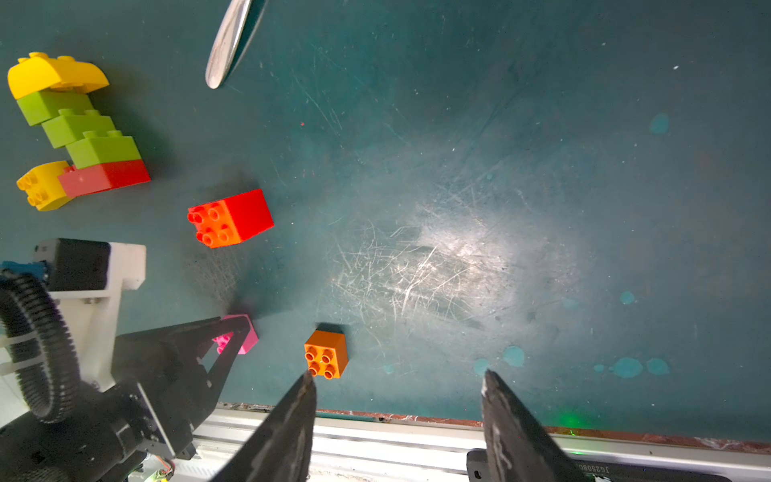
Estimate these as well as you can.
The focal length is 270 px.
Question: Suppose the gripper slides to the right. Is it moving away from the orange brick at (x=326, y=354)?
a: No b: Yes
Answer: b

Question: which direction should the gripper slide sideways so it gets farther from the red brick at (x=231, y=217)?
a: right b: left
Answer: a

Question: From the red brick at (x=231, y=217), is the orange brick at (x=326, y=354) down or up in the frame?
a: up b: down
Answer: b

